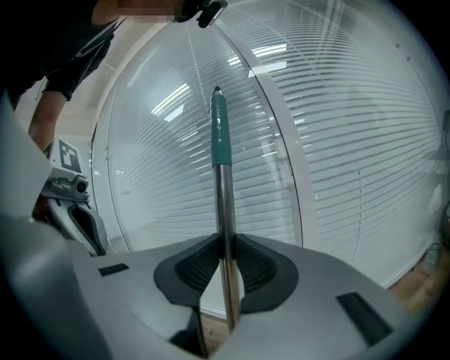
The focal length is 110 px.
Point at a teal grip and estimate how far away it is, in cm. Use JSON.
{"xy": [219, 133], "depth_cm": 11.7}
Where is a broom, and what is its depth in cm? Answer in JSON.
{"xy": [225, 197], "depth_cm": 10.6}
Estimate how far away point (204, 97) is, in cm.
25.6
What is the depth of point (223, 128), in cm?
12.3
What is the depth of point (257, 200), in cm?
23.1
